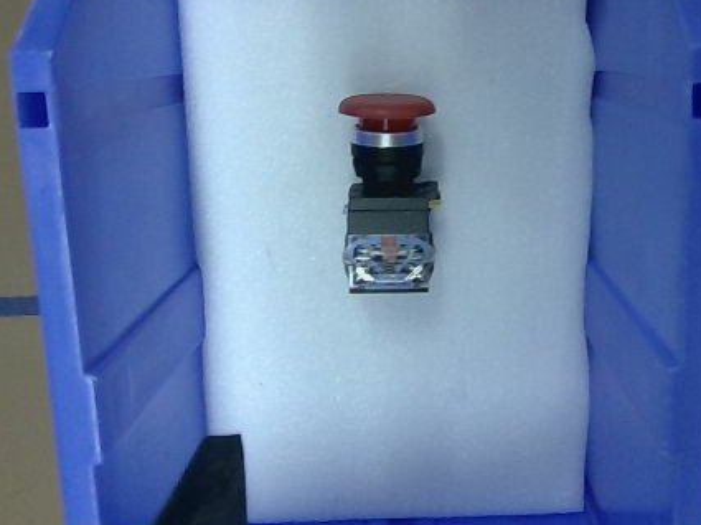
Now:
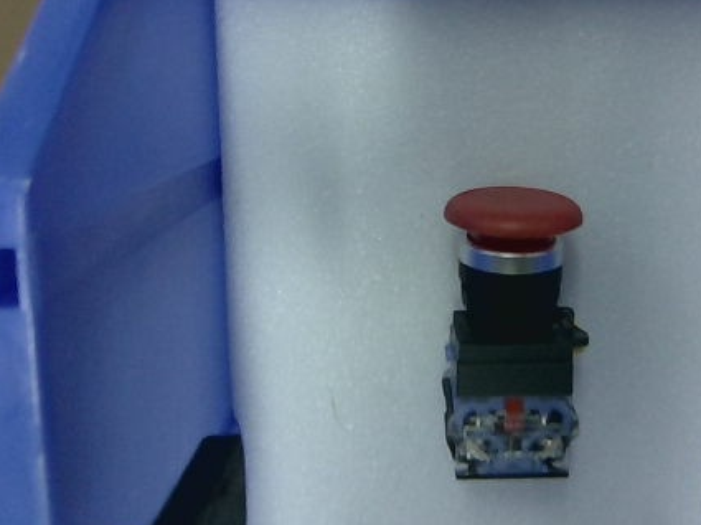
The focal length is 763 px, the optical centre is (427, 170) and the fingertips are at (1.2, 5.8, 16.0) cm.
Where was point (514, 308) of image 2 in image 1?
[387, 172]
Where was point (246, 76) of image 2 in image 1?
[198, 13]
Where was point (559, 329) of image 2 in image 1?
[418, 186]
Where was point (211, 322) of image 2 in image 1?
[177, 189]
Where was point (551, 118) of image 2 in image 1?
[421, 44]
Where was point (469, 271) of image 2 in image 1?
[356, 148]
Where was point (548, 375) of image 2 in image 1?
[412, 220]
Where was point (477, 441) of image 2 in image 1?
[364, 267]
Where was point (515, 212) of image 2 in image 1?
[387, 103]
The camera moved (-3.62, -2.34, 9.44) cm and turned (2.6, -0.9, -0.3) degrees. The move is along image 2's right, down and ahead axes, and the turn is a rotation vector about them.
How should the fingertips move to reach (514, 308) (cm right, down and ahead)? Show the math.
Match in image 1: (387, 172)
Lens distortion: small
Without the rotation = (387, 172) rotated by (-2.6, 0.9, 0.3) degrees = (399, 206)
Shift in x = 399 - 514 = -115 px
Pixels from centre = 399 - 427 = -28 px
Depth = (focal length * move right - pixels from centre * move ahead) / shift = (763 * (-3.62) - (-28) * 9.44) / (-115) = (-2762.06 - (-264.32)) / (-115) = -2497.74 / (-115) = 21.7 cm
Right of the camera = (x - centre x) * depth / focal length = (514 - 427) * 21.7 / 763 = 2.5 cm
Down from the camera = (y - centre y) * depth / focal length = (308 - 170) * 21.7 / 763 = 3.9 cm
Offset = (right, down, depth) - fingertips = (2.5, 3.9, 21.7) - (1.2, 5.8, 16.0) = (1.3, -1.9, 5.7) cm
Between the fingers? no
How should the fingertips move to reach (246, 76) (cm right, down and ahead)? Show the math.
Match in image 1: (198, 13)
Lens distortion: small
Without the rotation = (198, 13) rotated by (-2.6, 0.9, 0.3) degrees = (214, 48)
Shift in x = 214 - 246 = -32 px
Pixels from centre = 214 - 427 = -213 px
Depth = (focal length * move right - pixels from centre * move ahead) / shift = (763 * (-3.62) - (-213) * 9.44) / (-32) = (-2762.06 - (-2010.72)) / (-32) = -751.34 / (-32) = 23.5 cm
Right of the camera = (x - centre x) * depth / focal length = (246 - 427) * 23.5 / 763 = -5.6 cm
Down from the camera = (y - centre y) * depth / focal length = (76 - 170) * 23.5 / 763 = -2.9 cm
Offset = (right, down, depth) - fingertips = (-5.6, -2.9, 23.5) - (1.2, 5.8, 16.0) = (-6.8, -8.7, 7.5) cm
Between the fingers? no
